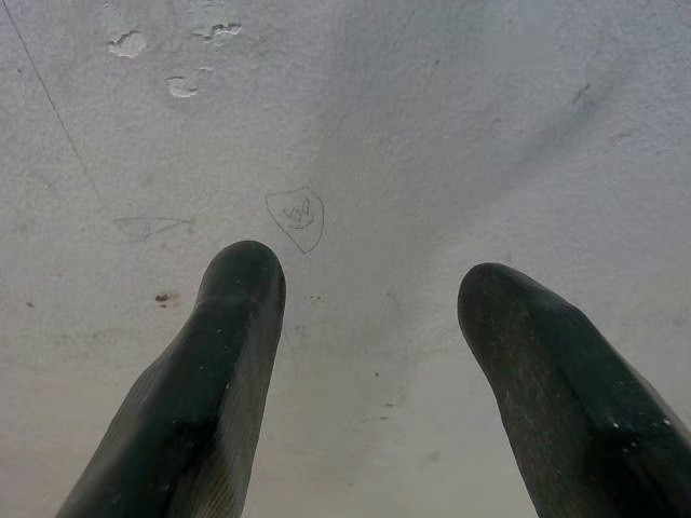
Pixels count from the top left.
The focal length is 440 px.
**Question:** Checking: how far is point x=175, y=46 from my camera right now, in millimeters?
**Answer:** 189 millimeters or so.

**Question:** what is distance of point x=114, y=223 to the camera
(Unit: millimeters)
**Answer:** Estimated at 247 millimeters.

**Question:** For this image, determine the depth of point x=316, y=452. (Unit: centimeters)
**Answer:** Maybe 39.4 centimeters.

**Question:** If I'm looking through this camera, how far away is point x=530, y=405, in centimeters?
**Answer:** The depth is 7.1 centimeters.

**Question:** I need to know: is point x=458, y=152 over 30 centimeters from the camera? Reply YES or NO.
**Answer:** NO

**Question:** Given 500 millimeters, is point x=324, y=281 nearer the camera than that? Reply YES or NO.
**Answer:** YES

